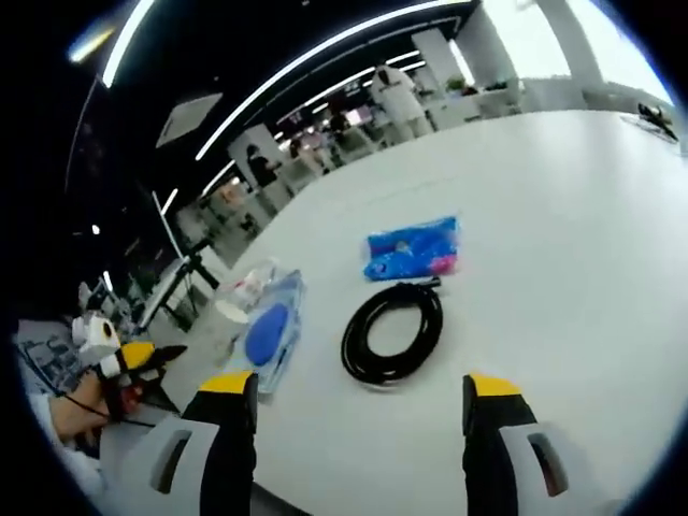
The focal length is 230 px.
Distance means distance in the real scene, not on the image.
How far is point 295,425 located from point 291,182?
10.507 ft

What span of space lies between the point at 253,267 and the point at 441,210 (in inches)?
20.00

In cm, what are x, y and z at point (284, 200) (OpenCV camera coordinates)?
(-116.7, -110.2, 349.0)

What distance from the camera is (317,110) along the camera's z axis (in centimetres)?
300.2

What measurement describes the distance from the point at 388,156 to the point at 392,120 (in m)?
2.009

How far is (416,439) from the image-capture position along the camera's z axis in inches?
5.21

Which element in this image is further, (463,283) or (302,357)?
(302,357)

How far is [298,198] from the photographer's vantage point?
3.351 feet

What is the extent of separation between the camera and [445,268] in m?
0.247

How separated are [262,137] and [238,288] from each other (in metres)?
5.110

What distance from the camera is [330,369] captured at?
0.225m

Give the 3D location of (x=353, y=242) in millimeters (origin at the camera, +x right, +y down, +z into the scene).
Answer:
(-4, -46, 414)

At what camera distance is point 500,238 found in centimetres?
24.1

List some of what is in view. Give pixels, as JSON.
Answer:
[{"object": "desk", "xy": [559, 248]}]

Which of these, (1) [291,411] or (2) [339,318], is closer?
(1) [291,411]

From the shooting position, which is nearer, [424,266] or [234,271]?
[424,266]

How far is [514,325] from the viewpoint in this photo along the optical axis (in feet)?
0.523

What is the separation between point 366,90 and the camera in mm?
2545
